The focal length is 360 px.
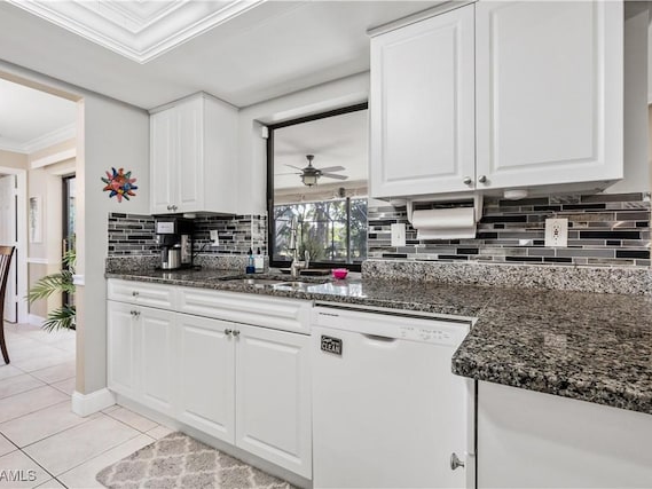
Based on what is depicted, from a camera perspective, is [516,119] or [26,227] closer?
[516,119]

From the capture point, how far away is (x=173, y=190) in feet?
8.82

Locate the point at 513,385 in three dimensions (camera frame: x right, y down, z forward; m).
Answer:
(0.30, 0.23, 0.59)

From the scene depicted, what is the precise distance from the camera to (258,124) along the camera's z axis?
2.77 m

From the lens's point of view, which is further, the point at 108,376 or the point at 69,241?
the point at 69,241

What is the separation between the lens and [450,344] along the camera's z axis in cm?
125

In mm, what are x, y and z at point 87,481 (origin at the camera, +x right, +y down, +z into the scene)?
(-1135, 1130, 1723)

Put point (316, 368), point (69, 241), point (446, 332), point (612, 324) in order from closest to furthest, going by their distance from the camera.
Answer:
point (612, 324) → point (446, 332) → point (316, 368) → point (69, 241)

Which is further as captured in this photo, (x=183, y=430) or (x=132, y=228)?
(x=132, y=228)

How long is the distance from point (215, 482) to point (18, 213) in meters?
5.01

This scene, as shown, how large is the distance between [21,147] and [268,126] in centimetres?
404

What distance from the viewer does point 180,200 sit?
2.65 meters

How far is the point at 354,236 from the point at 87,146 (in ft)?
6.27

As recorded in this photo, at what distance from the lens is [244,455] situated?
1.89 metres

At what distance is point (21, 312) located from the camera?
4905 millimetres

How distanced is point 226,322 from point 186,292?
36cm

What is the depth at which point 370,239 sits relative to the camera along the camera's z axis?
2.20 meters

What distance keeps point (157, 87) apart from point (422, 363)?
236 cm

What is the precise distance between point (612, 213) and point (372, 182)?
1.04 metres

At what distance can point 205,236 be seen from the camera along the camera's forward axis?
3008 mm

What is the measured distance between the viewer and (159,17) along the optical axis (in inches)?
74.4

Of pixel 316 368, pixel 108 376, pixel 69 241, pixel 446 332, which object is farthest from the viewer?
pixel 69 241

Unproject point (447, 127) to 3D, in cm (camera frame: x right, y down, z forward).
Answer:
(53, -51, 160)
